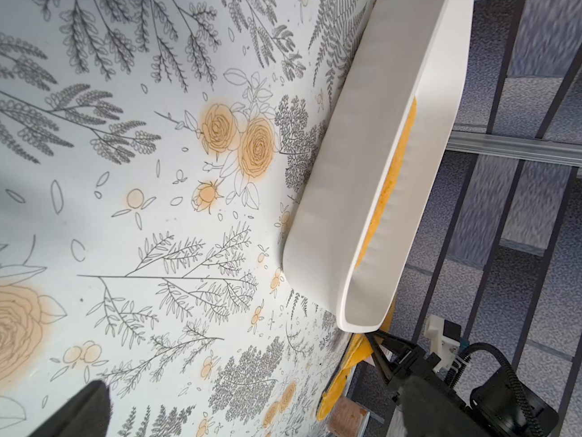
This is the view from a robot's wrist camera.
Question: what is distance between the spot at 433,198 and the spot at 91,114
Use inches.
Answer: 34.1

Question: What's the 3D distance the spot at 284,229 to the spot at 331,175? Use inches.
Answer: 2.4

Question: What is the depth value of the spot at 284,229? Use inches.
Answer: 11.0

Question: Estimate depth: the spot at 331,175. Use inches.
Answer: 10.5

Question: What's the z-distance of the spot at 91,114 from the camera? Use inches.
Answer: 4.5

